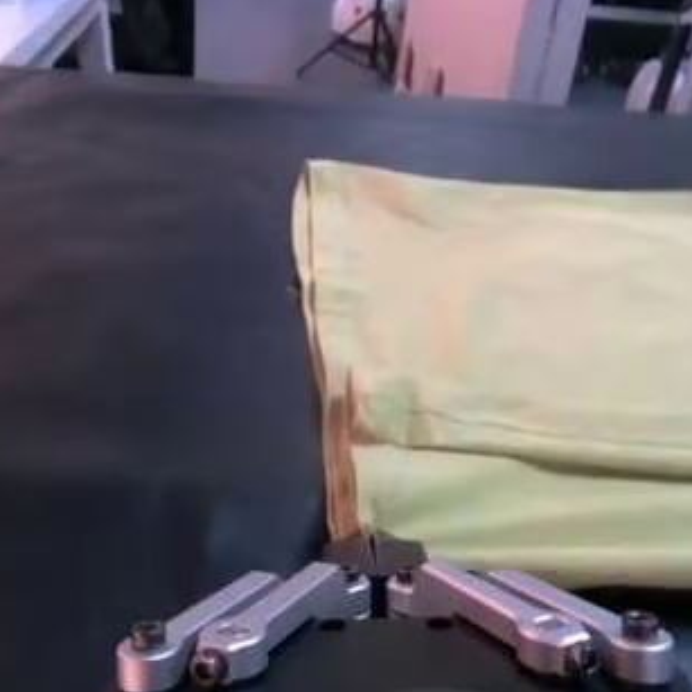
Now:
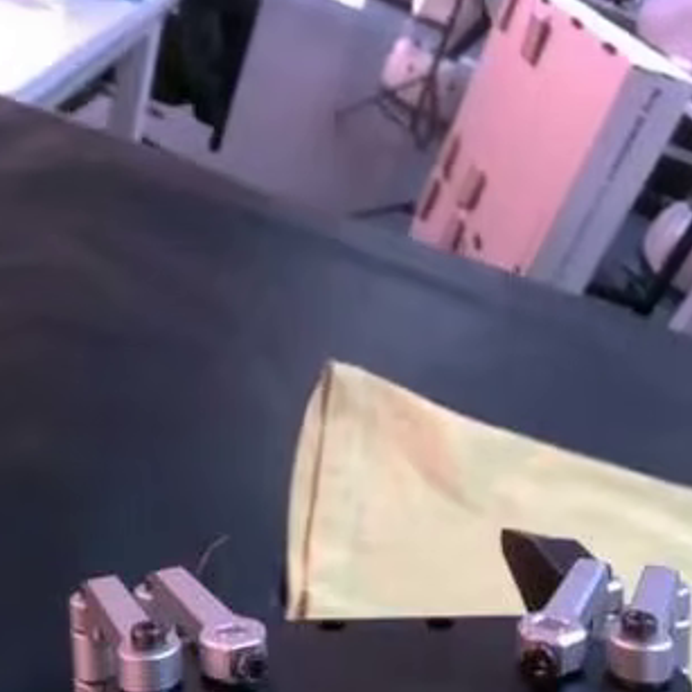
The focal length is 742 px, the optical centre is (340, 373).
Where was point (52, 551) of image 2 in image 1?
[118, 296]
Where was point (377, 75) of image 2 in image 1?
[327, 25]
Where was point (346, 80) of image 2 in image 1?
[298, 36]
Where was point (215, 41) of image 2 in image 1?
[160, 24]
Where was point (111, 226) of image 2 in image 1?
[103, 123]
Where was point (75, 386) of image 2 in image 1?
[106, 214]
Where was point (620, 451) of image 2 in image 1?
[557, 183]
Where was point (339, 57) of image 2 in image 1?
[287, 17]
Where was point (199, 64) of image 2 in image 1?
[152, 49]
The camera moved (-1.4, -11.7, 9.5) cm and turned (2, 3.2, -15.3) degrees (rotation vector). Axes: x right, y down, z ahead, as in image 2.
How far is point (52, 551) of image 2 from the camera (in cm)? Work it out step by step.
In image 1: (118, 296)
Lens distortion: small
Without the rotation = (118, 296) rotated by (-2, -3.2, 15.3) degrees = (99, 259)
Disparity in y = 259 - 551 = -292 px
Pixels from centre = 259 - 373 = -114 px
Depth = (focal length * move down - pixels from centre * move ahead) / disparity = (742 * (-11.7) - (-114) * 9.5) / (-292) = (-8681.4 - (-1083)) / (-292) = -7598.4 / (-292) = 26.0 cm
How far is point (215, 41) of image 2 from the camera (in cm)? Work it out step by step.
In image 1: (160, 24)
Lens distortion: small
Without the rotation = (160, 24) rotated by (-2, -3.2, 15.3) degrees = (215, 11)
Disparity in y = 11 - 41 = -30 px
Pixels from centre = 11 - 373 = -362 px
Depth = (focal length * move down - pixels from centre * move ahead) / disparity = (742 * (-11.7) - (-362) * 9.5) / (-30) = (-8681.4 - (-3439)) / (-30) = -5242.4 / (-30) = 174.7 cm
